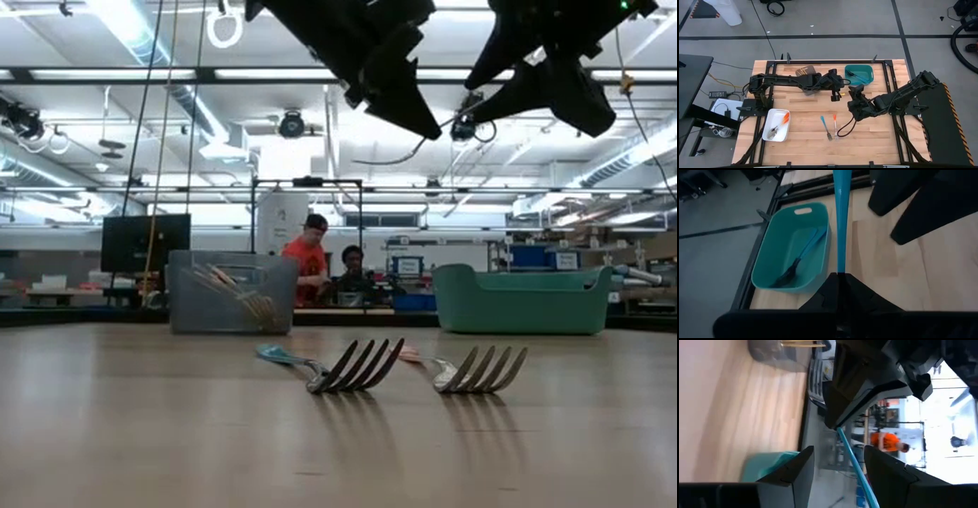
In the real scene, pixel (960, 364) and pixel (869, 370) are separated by 6.2 centimeters, point to point.
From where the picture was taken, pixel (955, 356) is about 10.4 centimeters away.
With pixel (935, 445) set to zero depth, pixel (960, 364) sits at -335.9 centimeters.
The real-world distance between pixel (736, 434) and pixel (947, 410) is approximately 441.2 centimeters.
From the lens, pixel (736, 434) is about 27.4 centimeters away.
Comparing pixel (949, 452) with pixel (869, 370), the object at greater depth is pixel (949, 452).
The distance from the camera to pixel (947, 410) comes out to 350.2 centimeters.
